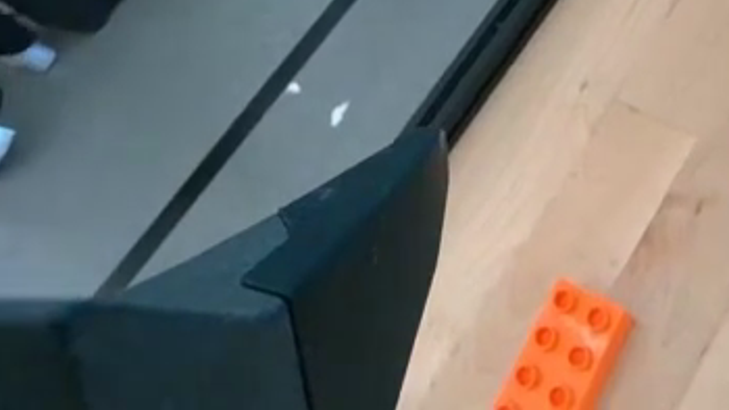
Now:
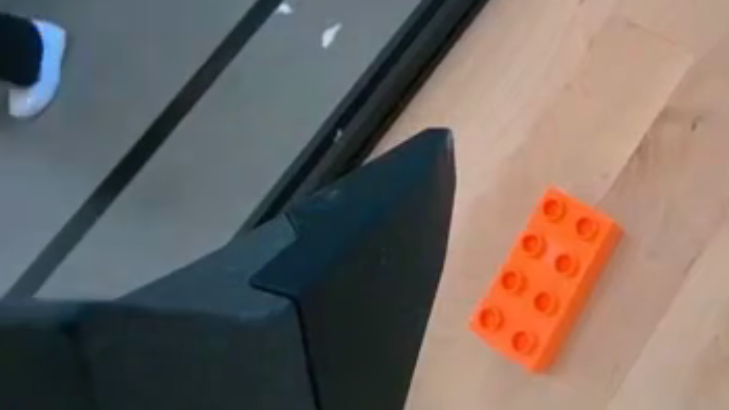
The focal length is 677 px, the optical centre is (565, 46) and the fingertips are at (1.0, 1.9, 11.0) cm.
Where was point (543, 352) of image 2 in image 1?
out of view
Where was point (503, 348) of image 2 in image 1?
out of view
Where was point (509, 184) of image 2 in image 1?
[518, 276]
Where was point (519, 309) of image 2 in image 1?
[535, 404]
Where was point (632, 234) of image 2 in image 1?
[643, 322]
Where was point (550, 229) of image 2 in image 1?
[563, 321]
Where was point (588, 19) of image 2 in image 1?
[589, 107]
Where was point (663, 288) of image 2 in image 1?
[677, 377]
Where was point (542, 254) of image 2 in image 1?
[555, 347]
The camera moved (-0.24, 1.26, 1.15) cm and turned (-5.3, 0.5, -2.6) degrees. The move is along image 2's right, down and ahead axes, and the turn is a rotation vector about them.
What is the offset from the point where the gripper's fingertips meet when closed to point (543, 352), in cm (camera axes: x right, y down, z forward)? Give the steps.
Match in image 1: out of view, so can't triangulate
Estimated depth ≈ 24.9 cm
Right of the camera = (x − centre x) × depth ÷ focal length = (543 − 565) × 24.9 ÷ 677 = -0.8 cm
Down from the camera = (y − centre y) × depth ÷ focal length = (352 − 46) × 24.9 ÷ 677 = 11.3 cm
Offset = (right, down, depth) − fingertips = (-0.8, 11.3, 24.9) − (1.0, 1.9, 11.0) = (-1.8, 9.4, 13.9) cm
If I closed now, would that point be between the fingertips? no
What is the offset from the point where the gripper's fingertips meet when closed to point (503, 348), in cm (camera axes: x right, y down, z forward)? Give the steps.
Match in image 1: out of view, so can't triangulate
Estimated depth ≈ 25.4 cm
Right of the camera = (x − centre x) × depth ÷ focal length = (503 − 565) × 25.4 ÷ 677 = -2.3 cm
Down from the camera = (y − centre y) × depth ÷ focal length = (348 − 46) × 25.4 ÷ 677 = 11.3 cm
Offset = (right, down, depth) − fingertips = (-2.3, 11.3, 25.4) − (1.0, 1.9, 11.0) = (-3.3, 9.4, 14.4) cm
If I closed now, would that point be between the fingertips? no
